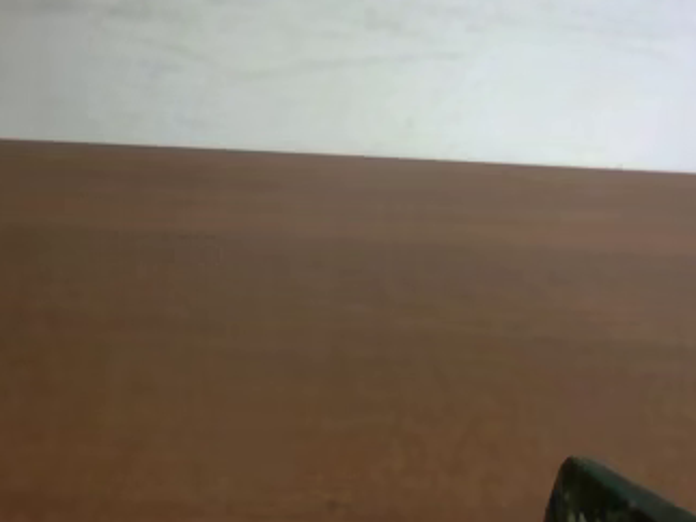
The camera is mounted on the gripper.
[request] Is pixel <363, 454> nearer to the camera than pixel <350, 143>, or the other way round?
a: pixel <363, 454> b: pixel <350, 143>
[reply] a
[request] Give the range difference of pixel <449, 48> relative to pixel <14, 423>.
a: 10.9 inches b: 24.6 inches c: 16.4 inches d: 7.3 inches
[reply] a
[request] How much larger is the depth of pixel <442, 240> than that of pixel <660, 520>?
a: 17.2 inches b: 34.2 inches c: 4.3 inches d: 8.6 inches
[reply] a
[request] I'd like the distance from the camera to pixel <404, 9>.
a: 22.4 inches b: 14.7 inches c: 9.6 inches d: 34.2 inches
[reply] a
